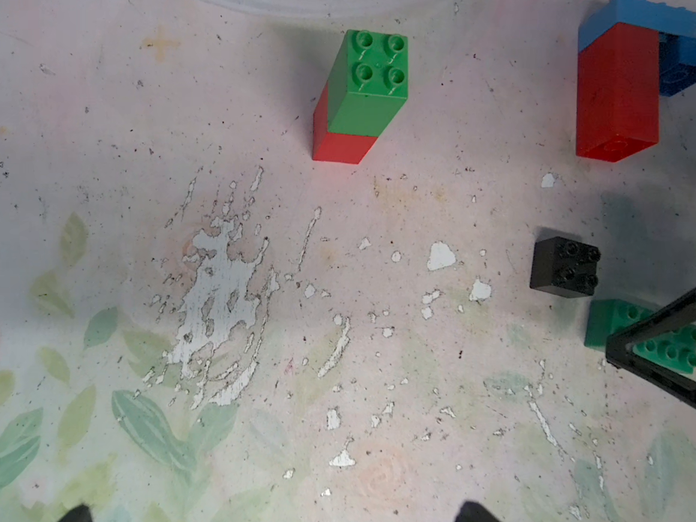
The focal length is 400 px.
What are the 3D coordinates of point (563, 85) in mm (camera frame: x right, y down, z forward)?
(155, -121, 343)

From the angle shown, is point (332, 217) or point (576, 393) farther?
point (576, 393)

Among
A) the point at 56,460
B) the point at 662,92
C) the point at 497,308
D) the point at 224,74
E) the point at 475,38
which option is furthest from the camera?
the point at 662,92

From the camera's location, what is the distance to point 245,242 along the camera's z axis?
254 millimetres

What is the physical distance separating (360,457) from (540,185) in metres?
0.219

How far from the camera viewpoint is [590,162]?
0.339m

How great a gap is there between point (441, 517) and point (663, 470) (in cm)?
16.7

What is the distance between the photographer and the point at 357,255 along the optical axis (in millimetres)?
275

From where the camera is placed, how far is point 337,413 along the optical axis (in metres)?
0.255

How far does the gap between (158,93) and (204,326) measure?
0.481 ft

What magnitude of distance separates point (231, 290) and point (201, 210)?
0.171 ft

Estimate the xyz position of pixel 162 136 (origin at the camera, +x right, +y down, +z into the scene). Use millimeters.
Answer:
(-122, -76, 249)

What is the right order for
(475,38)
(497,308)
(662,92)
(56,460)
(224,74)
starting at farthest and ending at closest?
(662,92) → (475,38) → (497,308) → (224,74) → (56,460)

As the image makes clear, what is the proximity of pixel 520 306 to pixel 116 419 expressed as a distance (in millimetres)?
273

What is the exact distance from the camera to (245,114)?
0.877 feet

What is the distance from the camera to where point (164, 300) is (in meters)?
0.234

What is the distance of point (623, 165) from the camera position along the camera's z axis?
347 mm

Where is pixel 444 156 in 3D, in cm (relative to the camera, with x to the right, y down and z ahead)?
(6.4, -6.8, 30.5)

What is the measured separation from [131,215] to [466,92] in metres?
0.248

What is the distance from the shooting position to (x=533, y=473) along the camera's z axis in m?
0.289

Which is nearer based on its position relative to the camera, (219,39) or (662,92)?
(219,39)

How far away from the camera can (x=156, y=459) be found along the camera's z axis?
218mm

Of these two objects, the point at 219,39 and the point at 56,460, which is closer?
the point at 56,460
